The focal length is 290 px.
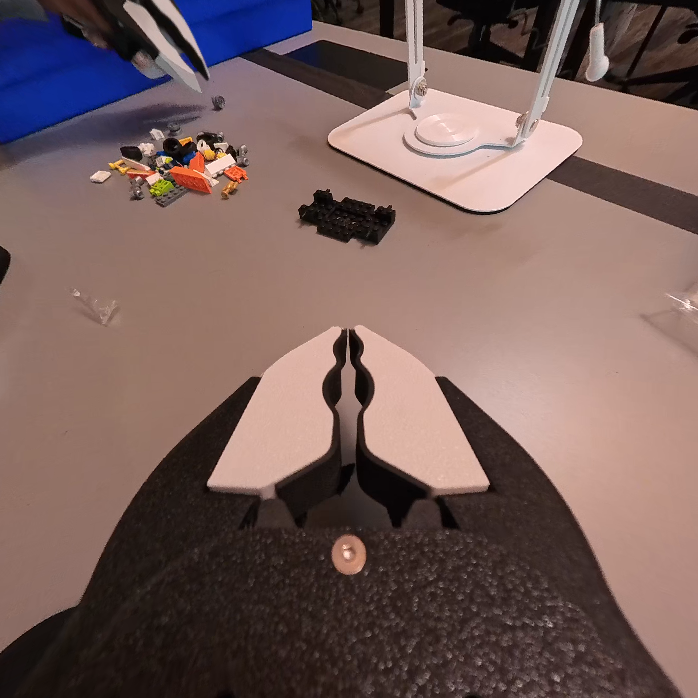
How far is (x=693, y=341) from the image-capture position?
0.175m

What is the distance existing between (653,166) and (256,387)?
387 mm

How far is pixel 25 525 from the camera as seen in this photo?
0.516 feet

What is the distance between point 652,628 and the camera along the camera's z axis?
0.381 feet

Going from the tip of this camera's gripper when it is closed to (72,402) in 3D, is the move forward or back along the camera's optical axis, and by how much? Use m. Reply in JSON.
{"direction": "forward", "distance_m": 0.050}

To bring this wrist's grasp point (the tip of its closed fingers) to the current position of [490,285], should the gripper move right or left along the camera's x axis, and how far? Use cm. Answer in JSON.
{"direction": "right", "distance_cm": 10.2}

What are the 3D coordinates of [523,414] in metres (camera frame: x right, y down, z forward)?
(0.097, 0.037, 0.163)

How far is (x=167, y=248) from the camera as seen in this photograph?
10.49 inches

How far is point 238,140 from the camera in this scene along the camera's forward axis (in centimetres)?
35.9

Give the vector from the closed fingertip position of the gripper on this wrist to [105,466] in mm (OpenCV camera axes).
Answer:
(-141, 77, 25)

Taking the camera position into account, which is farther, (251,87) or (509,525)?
(251,87)

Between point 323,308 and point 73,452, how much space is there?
17.7cm

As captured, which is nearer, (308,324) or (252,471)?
(252,471)

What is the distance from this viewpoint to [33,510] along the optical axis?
161 mm

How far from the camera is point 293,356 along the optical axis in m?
0.106

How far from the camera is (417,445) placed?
0.073m

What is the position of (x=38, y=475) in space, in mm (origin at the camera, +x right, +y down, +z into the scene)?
(-181, 74, 170)

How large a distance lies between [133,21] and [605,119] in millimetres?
509

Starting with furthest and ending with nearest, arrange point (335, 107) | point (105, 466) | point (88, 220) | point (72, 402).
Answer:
point (335, 107), point (88, 220), point (72, 402), point (105, 466)

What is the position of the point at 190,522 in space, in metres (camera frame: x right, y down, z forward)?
(-0.031, 0.034, 0.058)

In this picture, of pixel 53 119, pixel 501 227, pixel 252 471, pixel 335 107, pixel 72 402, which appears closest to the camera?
pixel 252 471

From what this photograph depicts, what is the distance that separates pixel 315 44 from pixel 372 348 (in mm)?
672

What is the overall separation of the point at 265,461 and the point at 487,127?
0.388 m

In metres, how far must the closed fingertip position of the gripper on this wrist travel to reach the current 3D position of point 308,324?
0.071

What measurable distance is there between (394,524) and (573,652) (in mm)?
111

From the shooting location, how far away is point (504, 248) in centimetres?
22.8
